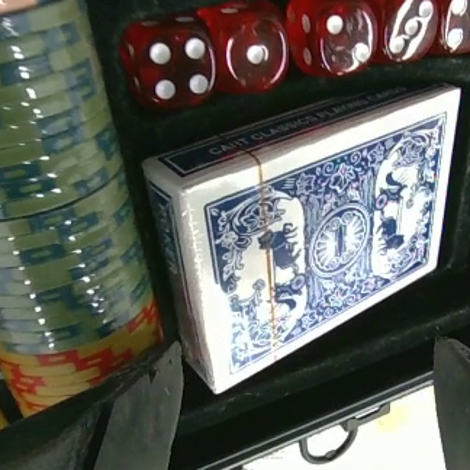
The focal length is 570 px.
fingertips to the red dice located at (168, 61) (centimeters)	7.7
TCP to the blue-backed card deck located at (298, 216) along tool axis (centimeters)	2.5
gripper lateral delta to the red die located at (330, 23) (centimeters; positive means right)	0.6
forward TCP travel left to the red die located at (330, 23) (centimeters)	4.9
